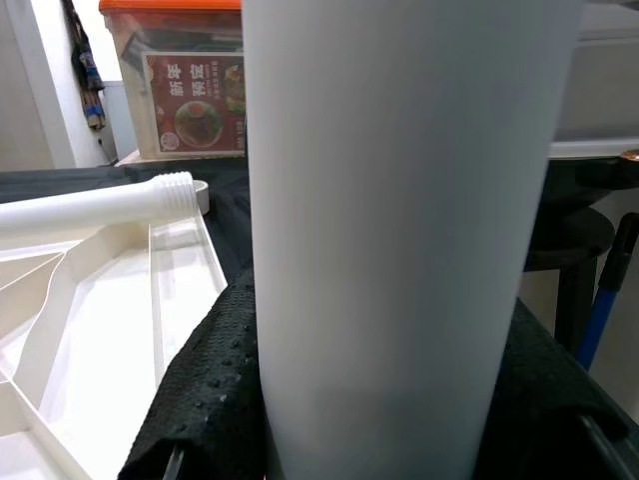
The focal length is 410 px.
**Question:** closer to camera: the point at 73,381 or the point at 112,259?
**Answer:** the point at 73,381

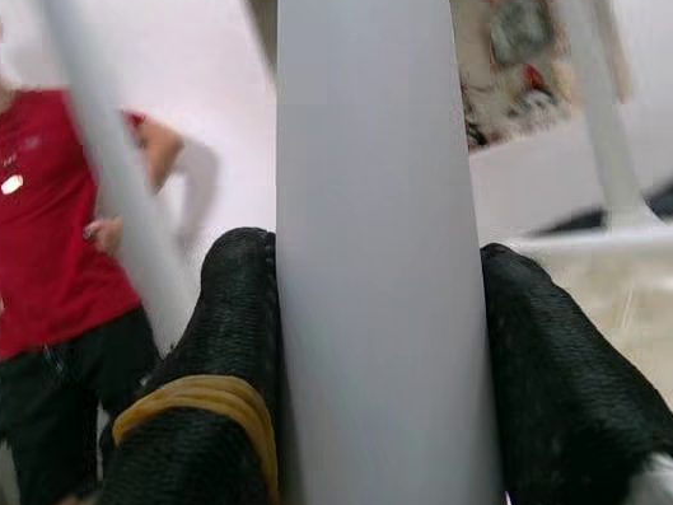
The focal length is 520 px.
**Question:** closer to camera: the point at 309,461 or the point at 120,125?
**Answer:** the point at 309,461

